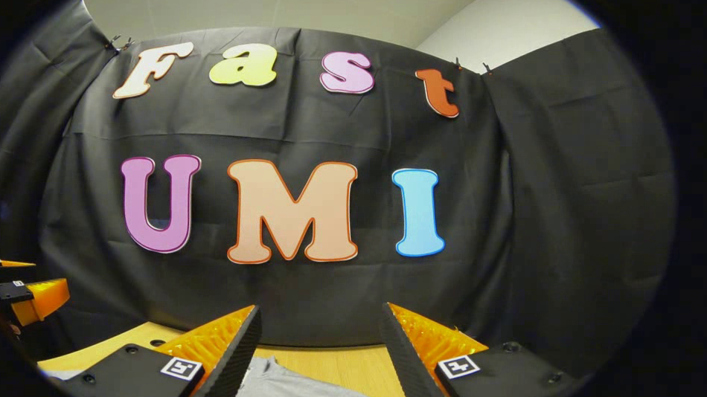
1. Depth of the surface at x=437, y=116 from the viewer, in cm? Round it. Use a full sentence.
The surface at x=437, y=116 is at a depth of 87 cm.
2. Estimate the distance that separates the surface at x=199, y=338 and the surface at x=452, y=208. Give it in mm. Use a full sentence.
The direct distance between the surface at x=199, y=338 and the surface at x=452, y=208 works out to 816 mm.
